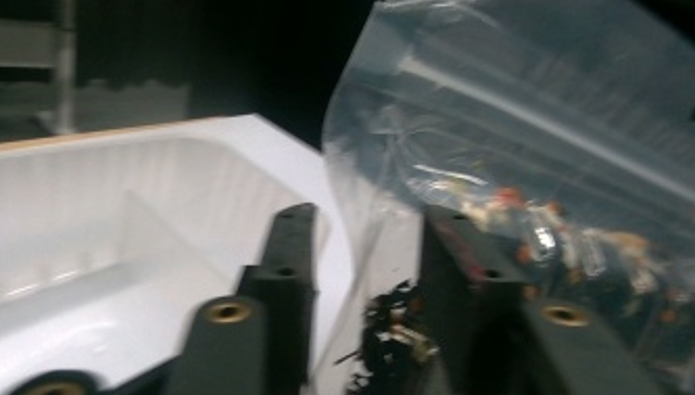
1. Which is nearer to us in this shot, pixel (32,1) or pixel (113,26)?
pixel (32,1)
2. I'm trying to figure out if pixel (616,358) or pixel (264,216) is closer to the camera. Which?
pixel (616,358)
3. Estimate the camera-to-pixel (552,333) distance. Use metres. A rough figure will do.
0.06
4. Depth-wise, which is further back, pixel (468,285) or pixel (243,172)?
pixel (243,172)
